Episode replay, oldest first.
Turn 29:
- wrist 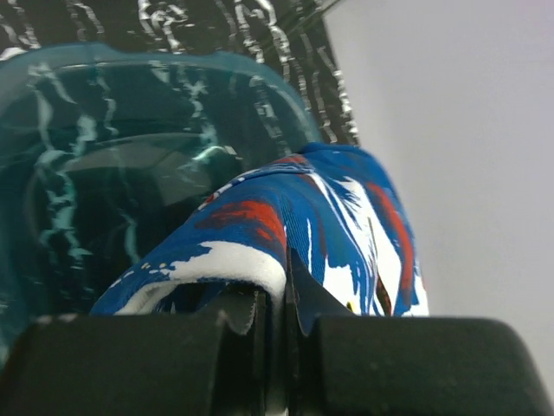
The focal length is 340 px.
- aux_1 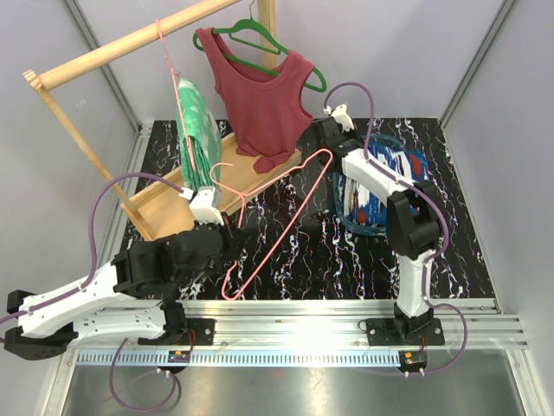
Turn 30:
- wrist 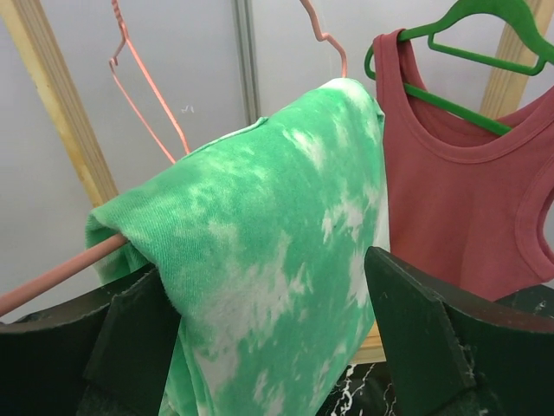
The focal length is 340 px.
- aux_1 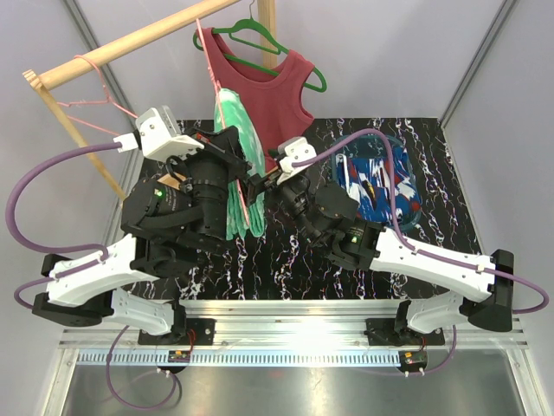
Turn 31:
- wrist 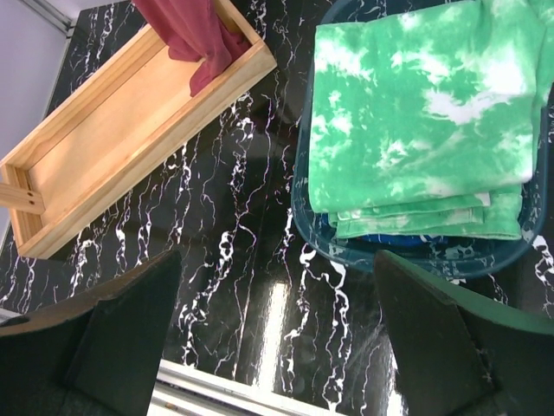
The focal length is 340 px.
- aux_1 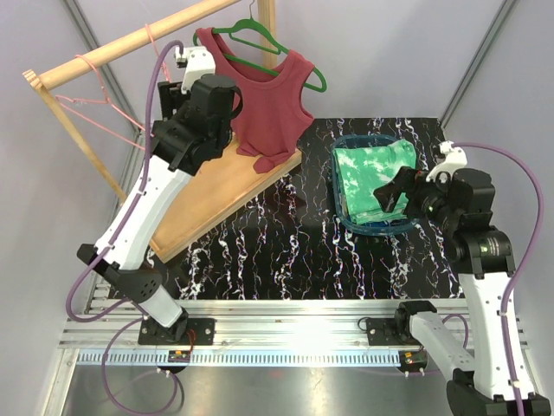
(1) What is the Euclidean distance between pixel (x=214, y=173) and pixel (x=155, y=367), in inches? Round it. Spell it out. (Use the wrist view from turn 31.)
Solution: Eighteen inches
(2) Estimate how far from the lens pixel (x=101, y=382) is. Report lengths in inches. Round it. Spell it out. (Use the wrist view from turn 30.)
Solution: Three inches
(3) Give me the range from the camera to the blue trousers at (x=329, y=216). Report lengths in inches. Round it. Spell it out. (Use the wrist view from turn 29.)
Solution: Six inches
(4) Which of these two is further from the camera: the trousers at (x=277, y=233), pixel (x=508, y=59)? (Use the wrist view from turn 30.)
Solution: Pixel (x=508, y=59)
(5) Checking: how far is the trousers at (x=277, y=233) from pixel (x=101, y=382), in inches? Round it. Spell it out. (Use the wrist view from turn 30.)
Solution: Four inches
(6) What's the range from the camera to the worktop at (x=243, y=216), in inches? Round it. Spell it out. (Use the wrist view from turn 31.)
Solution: Twenty inches
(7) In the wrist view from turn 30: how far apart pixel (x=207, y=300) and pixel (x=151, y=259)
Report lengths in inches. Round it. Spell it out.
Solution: One inch
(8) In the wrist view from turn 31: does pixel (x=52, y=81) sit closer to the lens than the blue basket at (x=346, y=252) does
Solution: No
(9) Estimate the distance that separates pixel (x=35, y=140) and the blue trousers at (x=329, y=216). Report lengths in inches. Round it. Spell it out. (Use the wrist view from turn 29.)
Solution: Eight inches
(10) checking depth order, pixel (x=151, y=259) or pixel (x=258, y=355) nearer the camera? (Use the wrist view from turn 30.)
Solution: Pixel (x=151, y=259)
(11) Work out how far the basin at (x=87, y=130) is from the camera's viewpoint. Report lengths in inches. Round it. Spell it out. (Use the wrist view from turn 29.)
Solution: Ten inches
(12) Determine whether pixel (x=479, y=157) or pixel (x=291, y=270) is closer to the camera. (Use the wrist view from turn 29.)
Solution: Pixel (x=291, y=270)
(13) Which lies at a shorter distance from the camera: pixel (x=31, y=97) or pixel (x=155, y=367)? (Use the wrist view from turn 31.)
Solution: Pixel (x=155, y=367)
